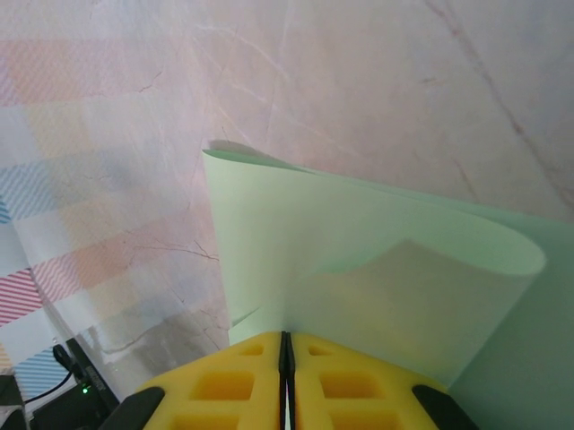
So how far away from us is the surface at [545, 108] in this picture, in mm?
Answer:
40 millimetres.
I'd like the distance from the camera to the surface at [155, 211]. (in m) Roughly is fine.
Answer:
0.13 metres.
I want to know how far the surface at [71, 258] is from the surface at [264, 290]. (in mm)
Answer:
249 millimetres.
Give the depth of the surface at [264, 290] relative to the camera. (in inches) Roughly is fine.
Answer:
4 inches.
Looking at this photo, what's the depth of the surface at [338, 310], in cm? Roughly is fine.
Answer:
8 centimetres.
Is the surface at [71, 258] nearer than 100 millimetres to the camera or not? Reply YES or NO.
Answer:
NO.
